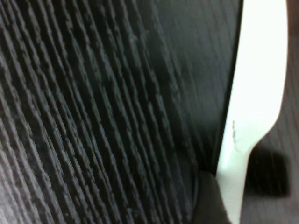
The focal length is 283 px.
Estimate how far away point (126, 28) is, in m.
0.10
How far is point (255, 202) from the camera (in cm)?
12.9
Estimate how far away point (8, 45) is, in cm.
10.0
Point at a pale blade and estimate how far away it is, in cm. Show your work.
Position in the image: (254, 93)
Endpoints: (227, 107), (278, 114)
Size in the image = √((278 - 227)² + (114 - 107)²) = 51 px
Physical size ≈ 2.2 cm
Depth = focal length · physical size / size in the image = 283 · 2.2 / 51 = 12.2 cm
